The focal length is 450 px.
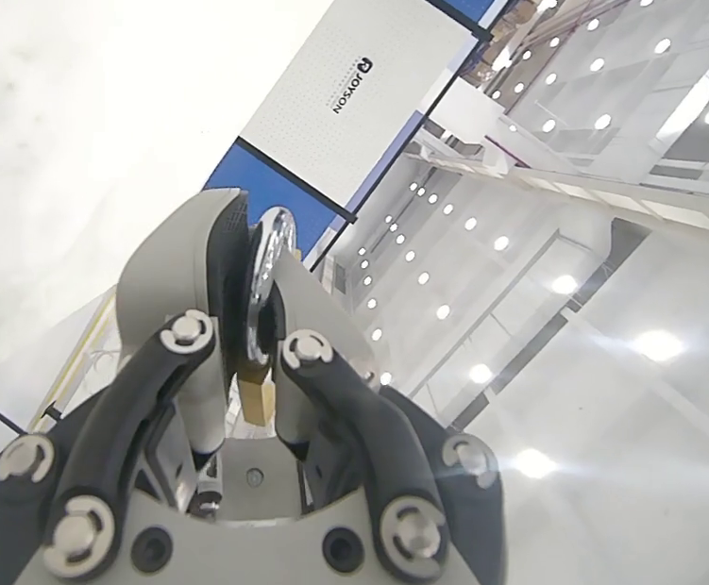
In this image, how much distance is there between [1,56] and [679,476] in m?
8.268

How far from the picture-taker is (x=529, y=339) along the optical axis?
10.105 m

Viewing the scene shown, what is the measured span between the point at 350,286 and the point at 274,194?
11074mm

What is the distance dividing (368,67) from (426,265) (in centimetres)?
1016.2

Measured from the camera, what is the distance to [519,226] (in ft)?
37.636

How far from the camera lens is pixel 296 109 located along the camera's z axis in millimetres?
2972

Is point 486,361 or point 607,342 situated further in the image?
point 486,361

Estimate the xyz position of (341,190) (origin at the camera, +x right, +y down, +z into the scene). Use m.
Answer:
(-0.086, -0.712, 3.157)

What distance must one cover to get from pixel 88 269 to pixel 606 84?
498.39 inches

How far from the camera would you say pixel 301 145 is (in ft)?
10.028

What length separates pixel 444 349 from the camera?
1124.1cm

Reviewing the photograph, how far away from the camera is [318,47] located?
2.832 m

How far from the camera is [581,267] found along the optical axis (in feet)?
32.481

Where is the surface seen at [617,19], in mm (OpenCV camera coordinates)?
(6287, -6468, 11131)

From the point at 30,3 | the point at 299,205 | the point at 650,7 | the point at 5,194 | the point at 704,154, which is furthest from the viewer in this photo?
the point at 650,7

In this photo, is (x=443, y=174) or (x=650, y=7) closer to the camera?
(x=650, y=7)

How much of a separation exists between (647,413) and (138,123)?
8.626m

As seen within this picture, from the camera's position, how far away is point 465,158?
12.621 meters

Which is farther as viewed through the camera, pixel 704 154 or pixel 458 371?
pixel 458 371

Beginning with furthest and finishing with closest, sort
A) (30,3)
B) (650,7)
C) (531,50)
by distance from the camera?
(531,50) > (650,7) > (30,3)

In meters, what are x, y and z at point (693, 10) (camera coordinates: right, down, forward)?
(6.663, -5.470, 9.199)

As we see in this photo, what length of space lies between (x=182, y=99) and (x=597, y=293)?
1005.1 cm

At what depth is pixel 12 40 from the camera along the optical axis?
0.411ft
